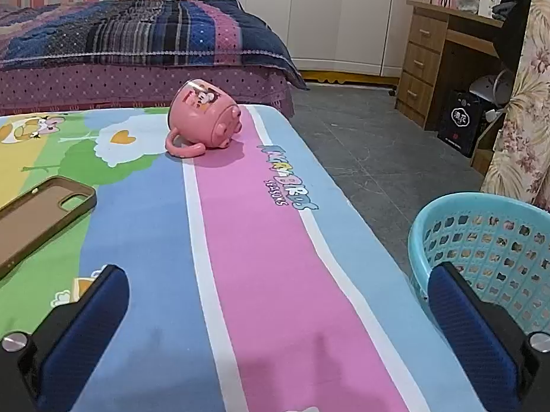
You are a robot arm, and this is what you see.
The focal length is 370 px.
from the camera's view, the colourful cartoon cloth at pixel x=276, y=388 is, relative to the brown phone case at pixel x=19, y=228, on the right.
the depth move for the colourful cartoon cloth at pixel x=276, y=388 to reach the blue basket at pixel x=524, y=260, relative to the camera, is farther
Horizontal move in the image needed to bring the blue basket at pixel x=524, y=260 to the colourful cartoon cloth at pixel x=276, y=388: left.
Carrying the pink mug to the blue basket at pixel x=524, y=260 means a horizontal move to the right in the frame.
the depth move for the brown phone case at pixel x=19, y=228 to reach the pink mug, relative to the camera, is farther
